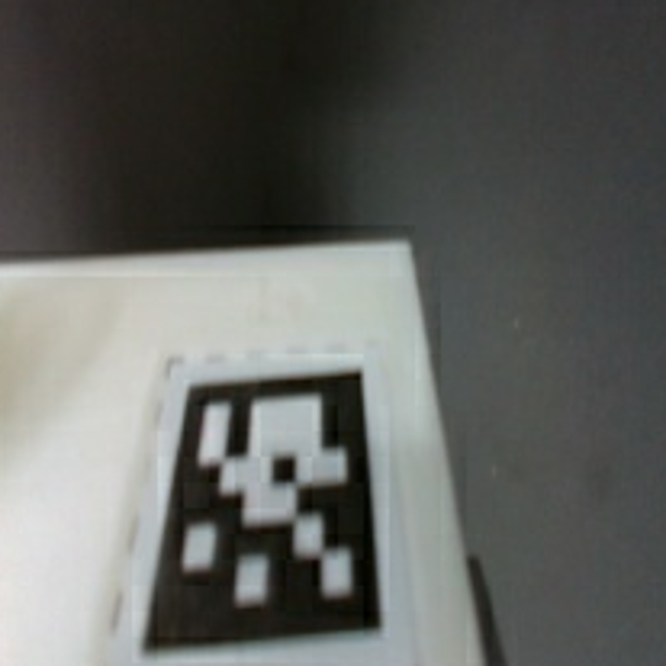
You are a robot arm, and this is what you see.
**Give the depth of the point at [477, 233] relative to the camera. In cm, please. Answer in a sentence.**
From the lens, the point at [477, 233] is about 12.1 cm away.

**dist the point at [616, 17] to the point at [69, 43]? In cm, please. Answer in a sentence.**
The point at [69, 43] lies at a distance from the point at [616, 17] of about 11.5 cm.

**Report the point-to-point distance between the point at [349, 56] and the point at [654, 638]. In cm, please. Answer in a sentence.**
The 3D distance between the point at [349, 56] and the point at [654, 638] comes to 14.9 cm.

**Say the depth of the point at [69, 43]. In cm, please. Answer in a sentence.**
The point at [69, 43] has a depth from the camera of 10.7 cm.

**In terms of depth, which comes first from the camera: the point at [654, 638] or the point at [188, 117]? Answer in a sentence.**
Of the point at [654, 638] and the point at [188, 117], the shallower in depth is the point at [188, 117].

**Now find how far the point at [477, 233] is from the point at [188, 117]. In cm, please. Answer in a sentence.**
Measured in 3D, the distance from the point at [188, 117] to the point at [477, 233] is 6.8 cm.

